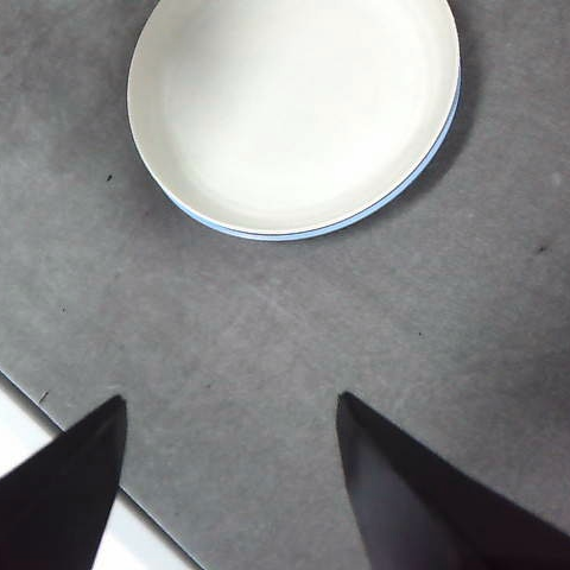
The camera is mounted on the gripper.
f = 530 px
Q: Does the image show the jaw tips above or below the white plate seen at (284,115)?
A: below
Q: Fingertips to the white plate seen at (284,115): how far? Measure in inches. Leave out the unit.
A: 10.6
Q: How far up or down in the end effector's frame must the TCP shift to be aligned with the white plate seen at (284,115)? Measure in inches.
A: up 1.9
